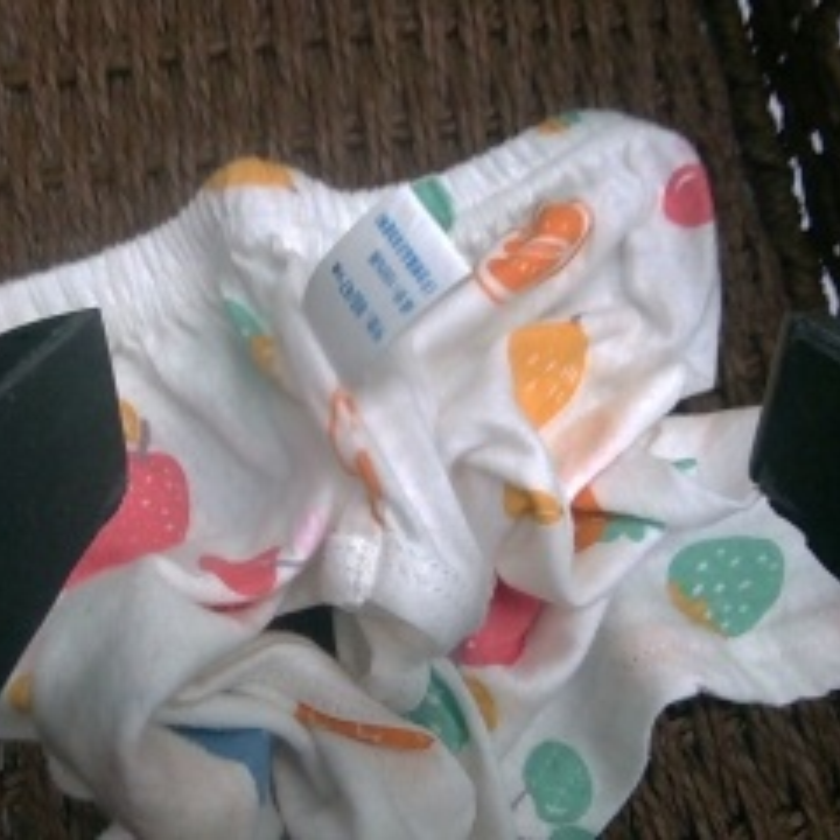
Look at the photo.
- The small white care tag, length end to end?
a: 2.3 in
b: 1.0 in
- b
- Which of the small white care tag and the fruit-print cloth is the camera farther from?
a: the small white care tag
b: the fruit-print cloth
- b
